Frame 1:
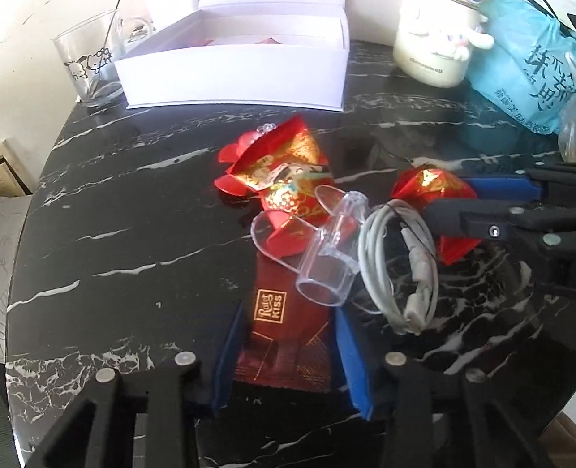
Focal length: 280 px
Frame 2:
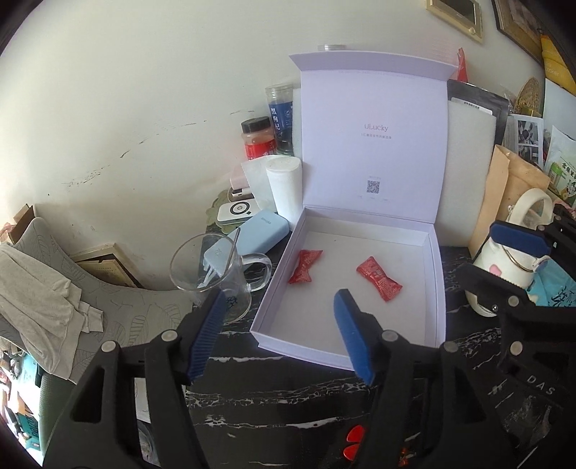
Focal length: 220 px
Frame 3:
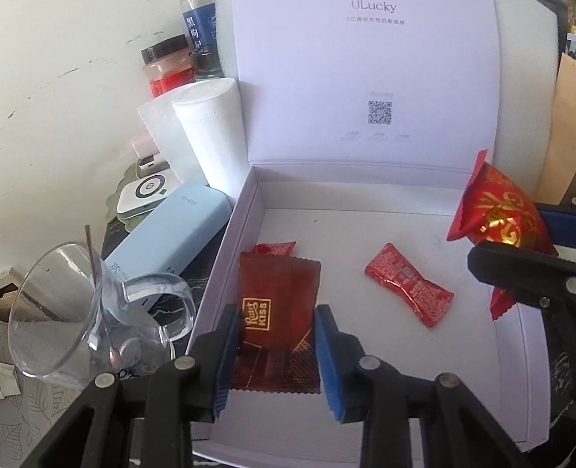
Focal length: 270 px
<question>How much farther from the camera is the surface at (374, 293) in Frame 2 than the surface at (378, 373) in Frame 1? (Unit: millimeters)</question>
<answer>218 millimetres</answer>
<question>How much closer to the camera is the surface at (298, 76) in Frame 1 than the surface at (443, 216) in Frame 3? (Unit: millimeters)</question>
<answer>41 millimetres</answer>
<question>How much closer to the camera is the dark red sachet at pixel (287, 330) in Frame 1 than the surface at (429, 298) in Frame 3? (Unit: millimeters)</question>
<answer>75 millimetres</answer>
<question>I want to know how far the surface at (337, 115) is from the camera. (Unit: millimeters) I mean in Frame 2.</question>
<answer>~279 millimetres</answer>
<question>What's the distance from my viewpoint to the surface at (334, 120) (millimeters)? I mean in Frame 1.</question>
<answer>~212 millimetres</answer>
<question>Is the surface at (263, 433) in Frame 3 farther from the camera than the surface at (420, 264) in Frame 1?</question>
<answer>yes</answer>
